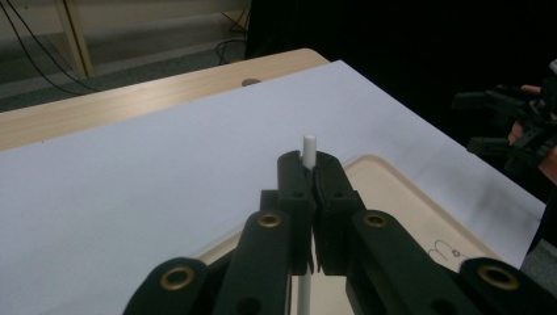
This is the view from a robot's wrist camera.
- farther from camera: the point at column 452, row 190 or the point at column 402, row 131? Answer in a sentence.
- It would be the point at column 402, row 131.
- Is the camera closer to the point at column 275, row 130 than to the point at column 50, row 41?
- yes
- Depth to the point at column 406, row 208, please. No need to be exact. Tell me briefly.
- Close to 0.41m.
